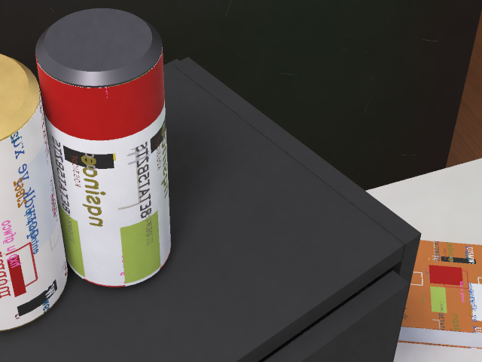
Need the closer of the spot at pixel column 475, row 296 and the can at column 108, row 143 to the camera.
The can at column 108, row 143
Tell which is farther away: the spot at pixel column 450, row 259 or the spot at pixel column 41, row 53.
The spot at pixel column 450, row 259
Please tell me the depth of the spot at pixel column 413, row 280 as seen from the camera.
105.0 cm
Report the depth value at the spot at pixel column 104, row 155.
41.9 cm
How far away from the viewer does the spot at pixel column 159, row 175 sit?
44.7 cm
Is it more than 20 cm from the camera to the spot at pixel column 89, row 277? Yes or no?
Yes
